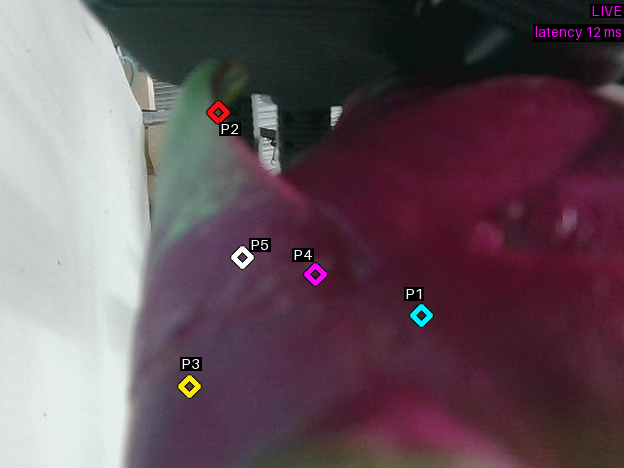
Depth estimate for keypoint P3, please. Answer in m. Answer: 0.07 metres
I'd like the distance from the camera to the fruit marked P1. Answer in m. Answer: 0.07 metres
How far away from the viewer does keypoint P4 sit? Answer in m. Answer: 0.08 metres
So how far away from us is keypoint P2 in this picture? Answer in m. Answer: 0.10 metres
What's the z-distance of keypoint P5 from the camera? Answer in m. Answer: 0.08 metres
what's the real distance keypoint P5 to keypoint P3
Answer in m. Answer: 0.02 metres
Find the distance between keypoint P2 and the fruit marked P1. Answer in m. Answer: 0.05 metres
